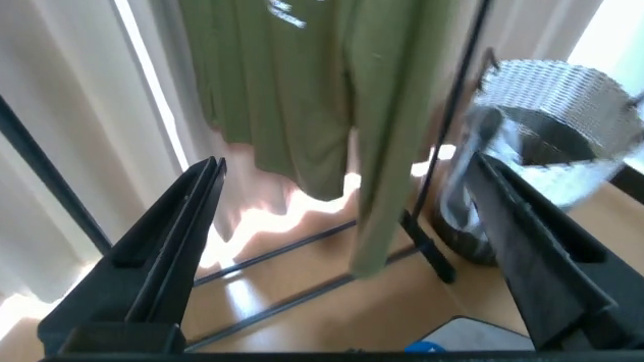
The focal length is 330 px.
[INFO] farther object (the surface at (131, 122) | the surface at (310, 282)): The surface at (310, 282)
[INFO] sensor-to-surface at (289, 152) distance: 0.578m
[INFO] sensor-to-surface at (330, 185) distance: 0.570m
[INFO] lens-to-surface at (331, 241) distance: 0.966m
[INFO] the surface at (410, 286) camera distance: 0.882m
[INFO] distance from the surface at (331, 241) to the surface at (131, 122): 0.586m
